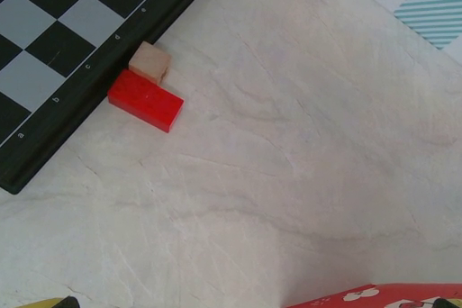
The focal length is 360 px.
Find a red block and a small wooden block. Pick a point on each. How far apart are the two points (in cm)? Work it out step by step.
Red block: at (137, 95), depth ≈ 33.0 cm
Small wooden block: at (149, 62), depth ≈ 33.1 cm
Gap in the image plane ≈ 3.3 cm
Depth gap = 33.1 - 33.0 = 0.1 cm
Distance = sqrt(gap in the image plane^2 + depth gap^2) = sqrt(3.3^2 + 0.1^2) = 3.3 cm
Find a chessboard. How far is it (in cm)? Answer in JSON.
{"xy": [55, 32], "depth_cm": 30.0}
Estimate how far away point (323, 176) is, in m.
0.393
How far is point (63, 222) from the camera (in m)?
0.303
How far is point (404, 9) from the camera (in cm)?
47.4
